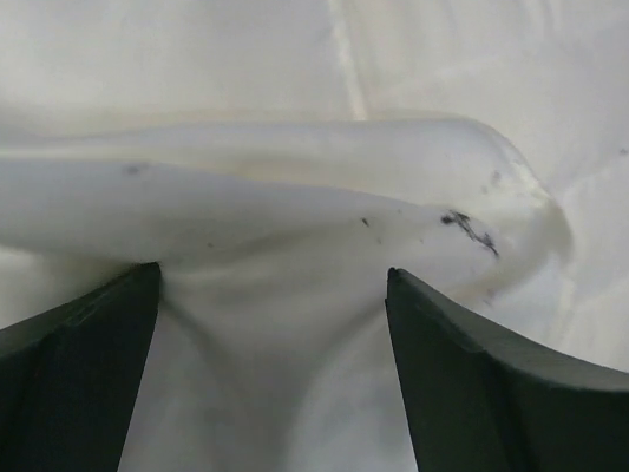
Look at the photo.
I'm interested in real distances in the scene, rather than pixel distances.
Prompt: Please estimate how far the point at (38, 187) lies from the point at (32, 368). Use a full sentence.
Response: Taking depth into account, the point at (38, 187) and the point at (32, 368) are 6.5 cm apart.

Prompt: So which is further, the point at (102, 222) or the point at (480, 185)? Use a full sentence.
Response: Checking the point at (102, 222) against the point at (480, 185), the farther from the camera turns out to be the point at (480, 185).

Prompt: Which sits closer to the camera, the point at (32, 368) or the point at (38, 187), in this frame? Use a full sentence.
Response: Comparing the point at (32, 368) with the point at (38, 187), the nearer to the camera is the point at (32, 368).

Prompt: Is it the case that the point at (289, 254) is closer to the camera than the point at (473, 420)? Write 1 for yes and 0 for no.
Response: 0

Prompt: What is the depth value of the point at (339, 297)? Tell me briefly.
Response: The depth of the point at (339, 297) is 16.3 cm.

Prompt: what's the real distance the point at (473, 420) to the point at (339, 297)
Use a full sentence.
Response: The distance of the point at (473, 420) from the point at (339, 297) is about 8.5 cm.

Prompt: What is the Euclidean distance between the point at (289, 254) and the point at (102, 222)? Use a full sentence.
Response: Going straight from the point at (289, 254) to the point at (102, 222) covers 6.0 cm.

